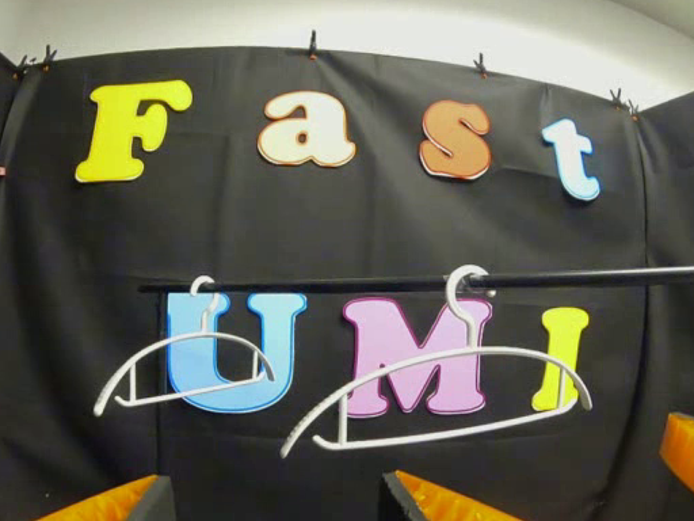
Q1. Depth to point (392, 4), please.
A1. Around 124.6 centimetres.

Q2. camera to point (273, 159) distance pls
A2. Around 101.1 centimetres.

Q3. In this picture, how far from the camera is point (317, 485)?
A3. Around 87.0 centimetres.

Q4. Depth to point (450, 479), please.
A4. Around 91.1 centimetres.

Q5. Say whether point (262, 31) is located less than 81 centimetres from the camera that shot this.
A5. No.

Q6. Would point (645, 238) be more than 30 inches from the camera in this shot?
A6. Yes.

